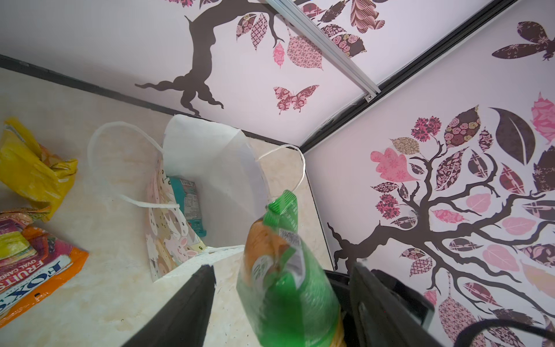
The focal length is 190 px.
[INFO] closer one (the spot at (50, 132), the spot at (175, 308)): The spot at (175, 308)
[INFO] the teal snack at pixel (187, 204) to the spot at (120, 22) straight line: 404 mm
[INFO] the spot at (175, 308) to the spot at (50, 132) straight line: 559 mm
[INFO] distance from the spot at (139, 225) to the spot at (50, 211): 137 mm
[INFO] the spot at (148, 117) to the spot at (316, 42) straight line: 511 mm
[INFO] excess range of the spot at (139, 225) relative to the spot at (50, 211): 98 mm
